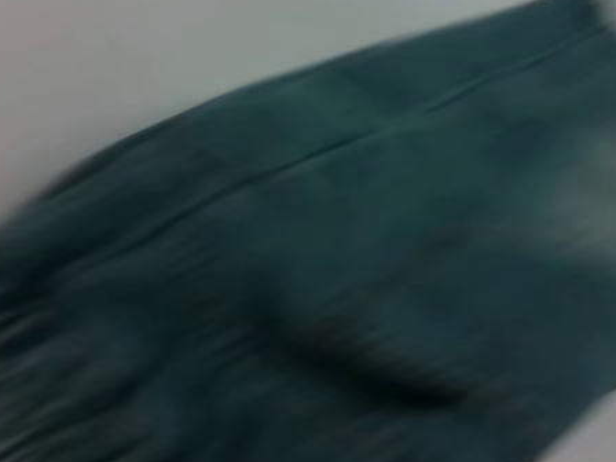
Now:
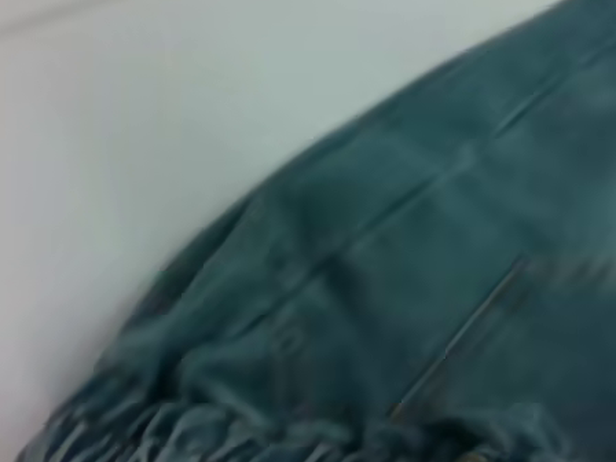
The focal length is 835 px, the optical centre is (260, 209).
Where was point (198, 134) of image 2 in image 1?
[168, 39]
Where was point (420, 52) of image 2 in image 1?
[394, 12]
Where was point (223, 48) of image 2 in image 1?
out of view
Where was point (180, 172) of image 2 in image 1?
[146, 71]
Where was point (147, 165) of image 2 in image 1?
[113, 57]
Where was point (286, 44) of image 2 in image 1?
out of view
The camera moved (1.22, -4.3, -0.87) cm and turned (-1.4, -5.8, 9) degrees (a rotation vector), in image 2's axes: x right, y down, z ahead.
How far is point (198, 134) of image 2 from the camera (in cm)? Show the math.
Match in image 1: (168, 39)
Lens distortion: small
Corrected for the turn = (168, 39) rotated by (1.4, 5.8, -9) degrees = (225, 29)
Disparity in y = 29 - 134 = -105 px
Pixels from centre = 29 - 209 = -180 px
Depth = (focal length × move down - pixels from centre × move ahead) / disparity = (835 × (-4.3) - (-180) × (-0.87)) / (-105) = (-3590.5 - 156.6) / (-105) = -3747.1 / (-105) = 35.7 cm
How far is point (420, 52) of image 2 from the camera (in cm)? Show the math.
Match in image 1: (394, 12)
Lens distortion: small
Corrected for the turn = (394, 12) rotated by (1.4, 5.8, -9) degrees = (448, -40)
Disparity in y = -40 - 52 = -92 px
Pixels from centre = -40 - 209 = -249 px
Depth = (focal length × move down - pixels from centre × move ahead) / disparity = (835 × (-4.3) - (-249) × (-0.87)) / (-92) = (-3590.5 - 216.63) / (-92) = -3807.13 / (-92) = 41.4 cm
